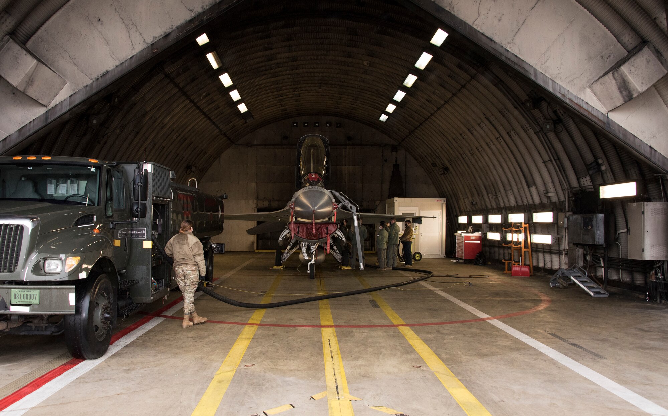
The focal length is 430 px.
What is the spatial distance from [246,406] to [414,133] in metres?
18.3

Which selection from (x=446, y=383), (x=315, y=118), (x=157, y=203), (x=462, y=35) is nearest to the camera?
(x=446, y=383)

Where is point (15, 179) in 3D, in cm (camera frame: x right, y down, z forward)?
(-427, -38, 582)

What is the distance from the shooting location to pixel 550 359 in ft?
18.1

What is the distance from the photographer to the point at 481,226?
19.1m

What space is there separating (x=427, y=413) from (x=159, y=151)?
15.5 metres

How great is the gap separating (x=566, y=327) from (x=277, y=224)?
10772 millimetres

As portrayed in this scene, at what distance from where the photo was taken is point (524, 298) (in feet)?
33.1

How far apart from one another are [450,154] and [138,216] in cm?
1507

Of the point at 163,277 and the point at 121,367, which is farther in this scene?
the point at 163,277

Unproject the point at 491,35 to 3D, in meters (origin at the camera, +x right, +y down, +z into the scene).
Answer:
(3.20, -3.51, 8.83)

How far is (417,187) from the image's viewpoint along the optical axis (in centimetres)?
2459

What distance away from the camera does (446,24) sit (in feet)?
29.4

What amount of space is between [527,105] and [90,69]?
10834 millimetres

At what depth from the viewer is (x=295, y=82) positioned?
18875 mm

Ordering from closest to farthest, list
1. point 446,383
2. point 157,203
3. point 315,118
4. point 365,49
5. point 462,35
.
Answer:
point 446,383 → point 157,203 → point 462,35 → point 365,49 → point 315,118

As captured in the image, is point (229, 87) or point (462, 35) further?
point (229, 87)

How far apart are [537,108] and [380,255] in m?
7.45

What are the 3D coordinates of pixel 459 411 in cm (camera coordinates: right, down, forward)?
(113, 184, 393)

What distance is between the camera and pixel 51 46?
8320mm

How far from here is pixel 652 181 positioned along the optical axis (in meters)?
9.73

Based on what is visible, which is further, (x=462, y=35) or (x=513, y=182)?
(x=513, y=182)

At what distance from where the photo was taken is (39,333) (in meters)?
5.00
